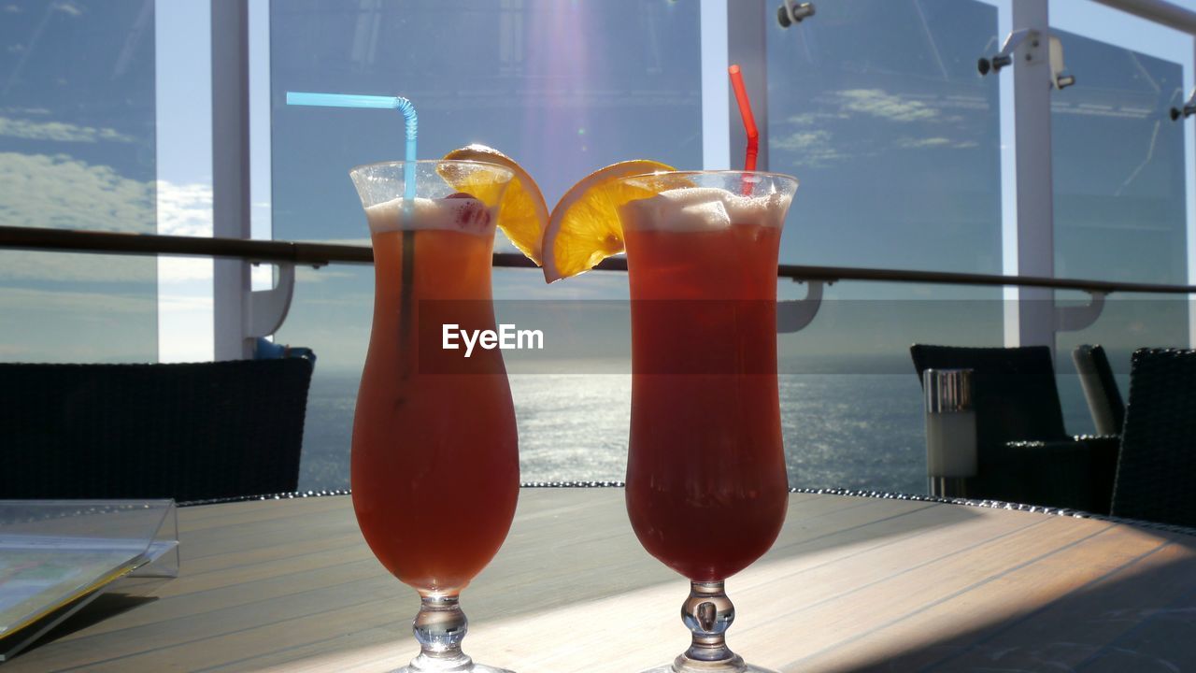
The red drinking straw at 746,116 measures 0.2 in across.
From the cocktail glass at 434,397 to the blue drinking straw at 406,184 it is 3.0 in.
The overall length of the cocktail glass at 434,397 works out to 6.9 in.
